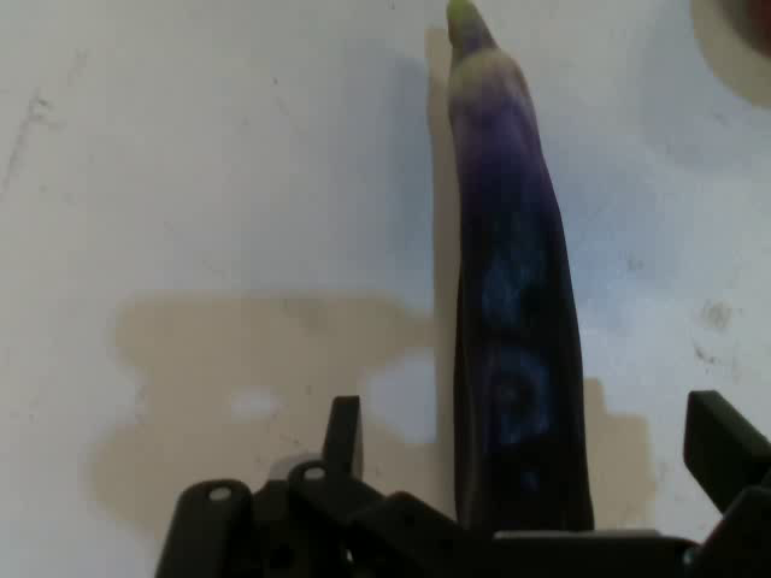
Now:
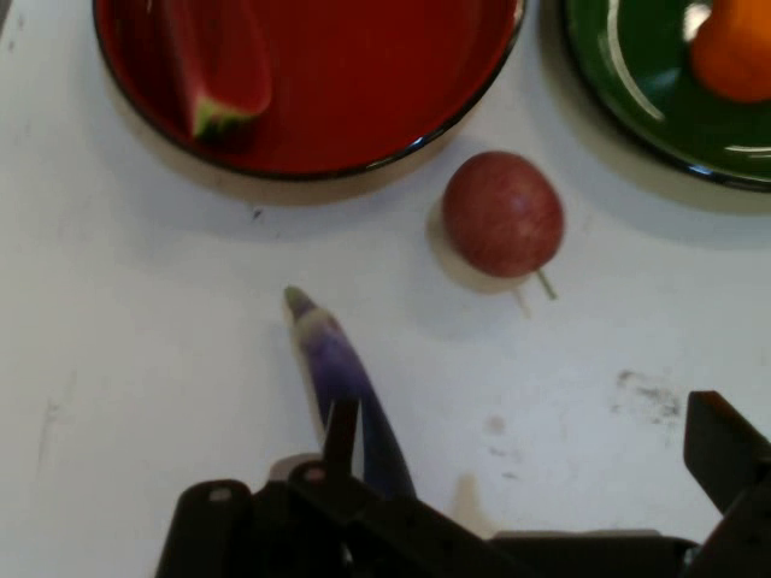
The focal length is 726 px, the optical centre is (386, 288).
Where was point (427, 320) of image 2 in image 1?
[655, 124]
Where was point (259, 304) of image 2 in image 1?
[395, 23]
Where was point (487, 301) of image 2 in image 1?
[760, 119]
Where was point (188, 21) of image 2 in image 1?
out of view
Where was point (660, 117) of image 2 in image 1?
out of view
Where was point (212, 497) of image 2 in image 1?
on the gripper
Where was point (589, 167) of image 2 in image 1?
out of view
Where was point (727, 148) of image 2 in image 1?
out of view
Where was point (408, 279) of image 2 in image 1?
[644, 49]
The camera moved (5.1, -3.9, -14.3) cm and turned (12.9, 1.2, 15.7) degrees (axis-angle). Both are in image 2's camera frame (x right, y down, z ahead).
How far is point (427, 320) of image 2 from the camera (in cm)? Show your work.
Match in image 1: (655, 124)
Lens distortion: small
With the camera's turn undone = (655, 124) rotated by (-12.9, -1.2, -15.7) degrees = (599, 227)
Parallax in x = 599 - 427 = 172 px
Pixels from centre = 599 - 386 = 213 px
Depth = (focal length * move right - pixels from centre * move ahead) / parallax = (726 * 5.1 - 213 * (-14.3)) / 172 = (3702.6 - (-3045.9)) / 172 = 6748.5 / 172 = 39.2 cm
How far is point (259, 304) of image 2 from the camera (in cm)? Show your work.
Match in image 1: (395, 23)
Lens distortion: small
With the camera's turn undone = (395, 23) rotated by (-12.9, -1.2, -15.7) degrees = (333, 204)
Parallax in y = 204 - 304 = -100 px
Pixels from centre = 204 - 288 = -84 px
Depth = (focal length * move down - pixels from centre * move ahead) / parallax = (726 * (-3.9) - (-84) * (-14.3)) / (-100) = (-2831.4 - 1201.2) / (-100) = -4032.6 / (-100) = 40.3 cm
